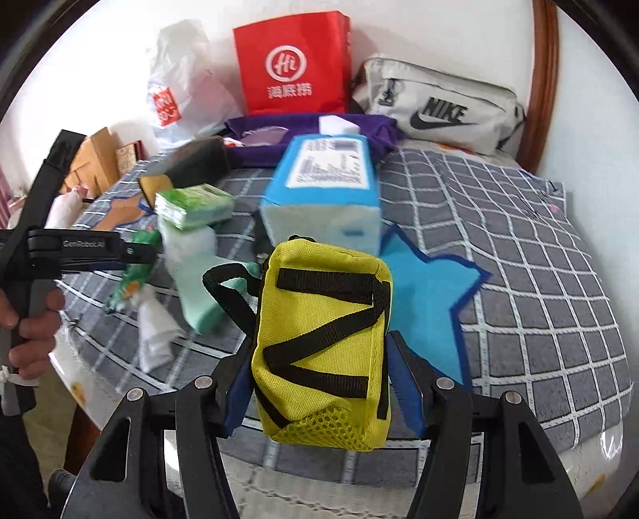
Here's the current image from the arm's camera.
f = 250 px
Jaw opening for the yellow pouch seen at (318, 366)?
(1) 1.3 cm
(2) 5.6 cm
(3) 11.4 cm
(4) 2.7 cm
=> 2
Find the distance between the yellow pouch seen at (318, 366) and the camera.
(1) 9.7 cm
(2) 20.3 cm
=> 1
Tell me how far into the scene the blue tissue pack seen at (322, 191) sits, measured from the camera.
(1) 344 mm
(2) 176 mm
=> 2
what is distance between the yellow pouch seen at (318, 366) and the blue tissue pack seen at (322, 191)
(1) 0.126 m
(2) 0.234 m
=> 1
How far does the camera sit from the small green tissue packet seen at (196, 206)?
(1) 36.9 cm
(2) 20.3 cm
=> 2
